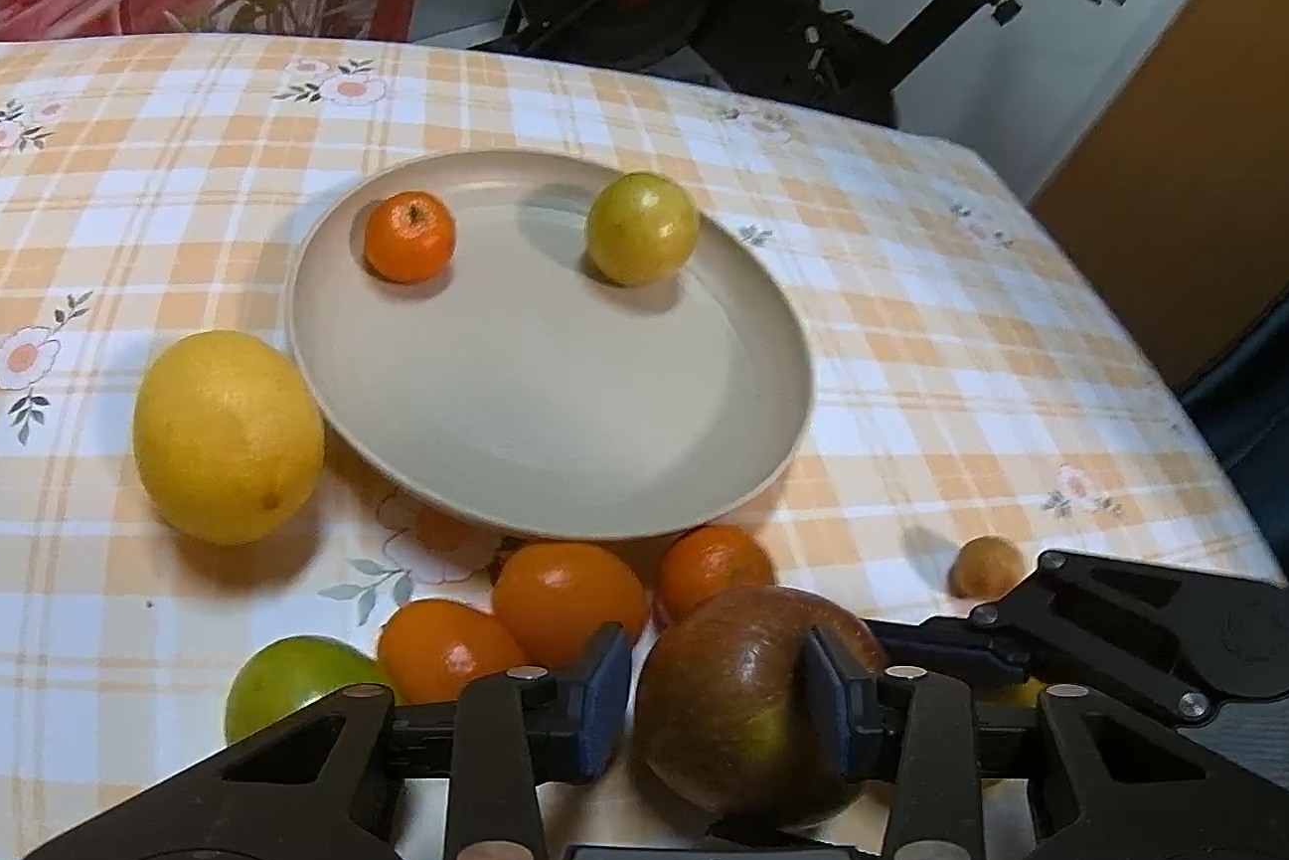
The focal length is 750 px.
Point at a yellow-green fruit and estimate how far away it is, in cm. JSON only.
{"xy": [642, 229], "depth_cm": 27.9}
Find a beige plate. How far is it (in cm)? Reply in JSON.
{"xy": [570, 430], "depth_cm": 25.5}
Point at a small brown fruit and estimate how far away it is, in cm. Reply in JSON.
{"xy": [988, 566], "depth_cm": 27.0}
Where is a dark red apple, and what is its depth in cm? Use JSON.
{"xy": [739, 708], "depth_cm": 14.4}
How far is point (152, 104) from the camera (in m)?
0.268
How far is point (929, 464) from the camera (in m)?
0.323
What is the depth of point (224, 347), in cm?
16.3
